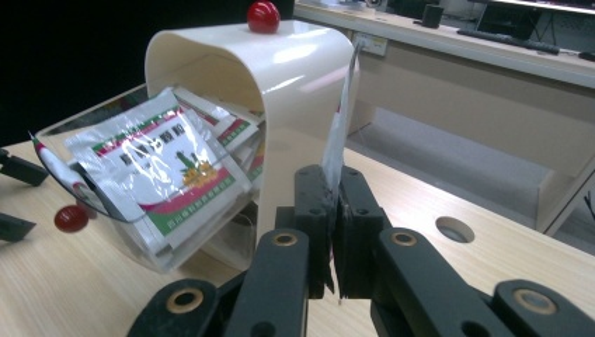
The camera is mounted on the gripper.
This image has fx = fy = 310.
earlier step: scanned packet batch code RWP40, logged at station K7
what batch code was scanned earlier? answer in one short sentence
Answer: the batch code scanned was RWP40.
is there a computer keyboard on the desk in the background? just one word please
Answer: yes
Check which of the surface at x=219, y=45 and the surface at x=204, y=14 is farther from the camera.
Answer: The surface at x=204, y=14
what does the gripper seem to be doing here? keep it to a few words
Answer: moving packets in or out of a container
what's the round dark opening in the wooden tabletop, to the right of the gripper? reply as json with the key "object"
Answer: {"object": "cable hole"}
